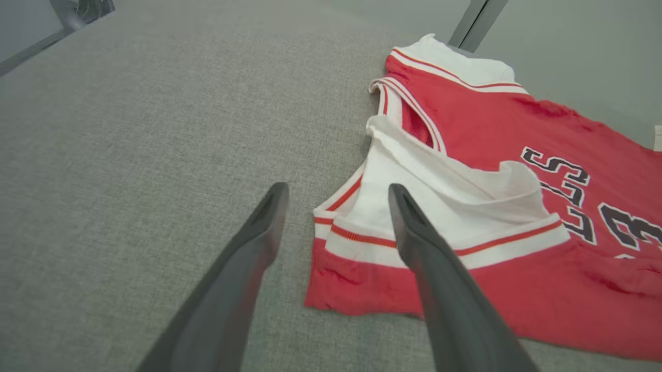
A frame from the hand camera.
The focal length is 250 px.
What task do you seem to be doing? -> I seem to be folding or spreading out a garment on a flat surface.
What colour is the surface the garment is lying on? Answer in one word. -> Grey
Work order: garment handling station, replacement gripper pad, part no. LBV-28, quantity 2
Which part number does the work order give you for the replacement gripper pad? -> LBV-28
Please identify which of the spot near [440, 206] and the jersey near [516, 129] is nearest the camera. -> spot near [440, 206]
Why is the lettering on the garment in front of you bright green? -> It isn't green; it's black with white outlines.
